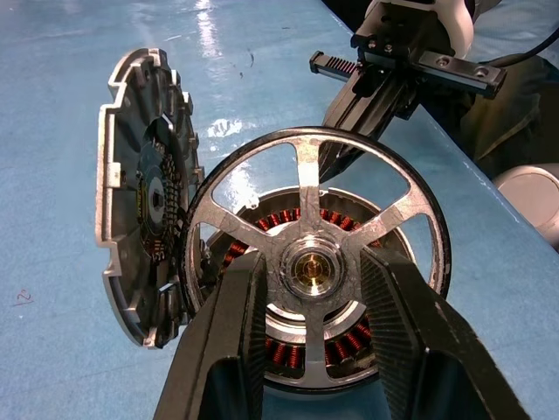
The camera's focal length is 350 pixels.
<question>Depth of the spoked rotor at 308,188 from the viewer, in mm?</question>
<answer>around 103 millimetres</answer>
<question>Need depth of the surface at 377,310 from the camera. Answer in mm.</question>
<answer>around 83 millimetres</answer>
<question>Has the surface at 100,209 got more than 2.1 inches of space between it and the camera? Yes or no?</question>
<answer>yes</answer>
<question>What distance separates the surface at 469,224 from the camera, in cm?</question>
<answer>around 19.5 centimetres</answer>
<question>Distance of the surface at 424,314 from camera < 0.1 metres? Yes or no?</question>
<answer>yes</answer>
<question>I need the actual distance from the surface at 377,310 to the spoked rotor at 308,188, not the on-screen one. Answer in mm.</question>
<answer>around 40 millimetres</answer>
